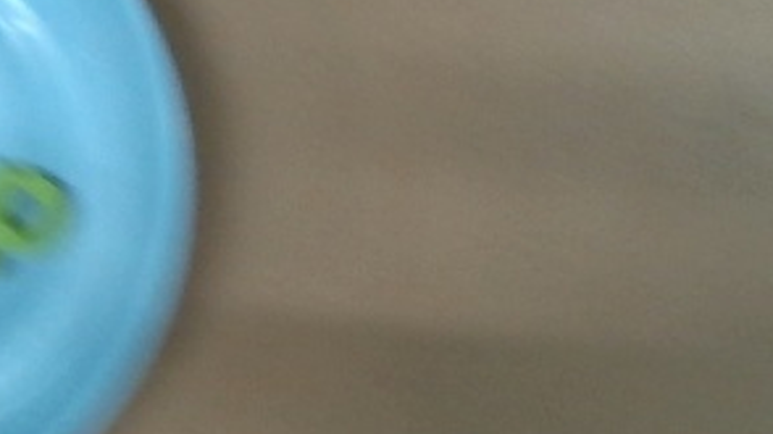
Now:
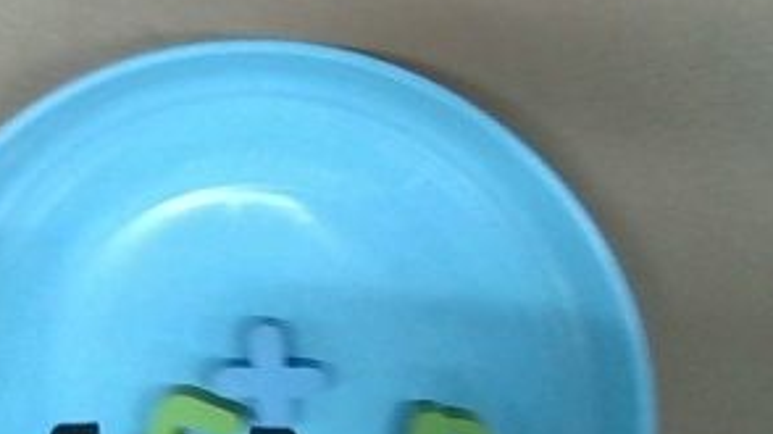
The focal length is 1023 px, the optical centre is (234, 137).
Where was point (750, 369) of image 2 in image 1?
[306, 130]
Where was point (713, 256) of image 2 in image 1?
[269, 21]
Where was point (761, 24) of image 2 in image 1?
out of view
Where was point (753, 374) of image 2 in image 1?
[309, 136]
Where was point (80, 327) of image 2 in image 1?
out of view
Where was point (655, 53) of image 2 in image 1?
out of view
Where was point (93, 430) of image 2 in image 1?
on the gripper
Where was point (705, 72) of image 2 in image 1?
out of view
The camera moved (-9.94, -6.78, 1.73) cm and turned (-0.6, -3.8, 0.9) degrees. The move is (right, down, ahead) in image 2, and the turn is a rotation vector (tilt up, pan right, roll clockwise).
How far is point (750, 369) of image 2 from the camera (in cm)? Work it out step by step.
Match in image 1: (306, 130)
Lens distortion: small
With the camera's turn undone = (306, 130) rotated by (0.6, 3.8, -0.9) degrees = (374, 118)
Disparity in x = 374 - 750 = -376 px
Pixels from centre = 374 - 234 = 140 px
Depth = (focal length * move right - pixels from centre * move ahead) / disparity = (1023 * (-9.94) - 140 * 1.73) / (-376) = (-10168.62 - 242.2) / (-376) = -10410.82 / (-376) = 27.7 cm
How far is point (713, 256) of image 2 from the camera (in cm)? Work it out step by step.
Match in image 1: (269, 21)
Lens distortion: small
With the camera's turn undone = (269, 21) rotated by (0.6, 3.8, -0.9) degrees = (335, 9)
Disparity in x = 335 - 713 = -378 px
Pixels from centre = 335 - 234 = 101 px
Depth = (focal length * move right - pixels from centre * move ahead) / disparity = (1023 * (-9.94) - 101 * 1.73) / (-378) = (-10168.62 - 174.73) / (-378) = -10343.35 / (-378) = 27.4 cm
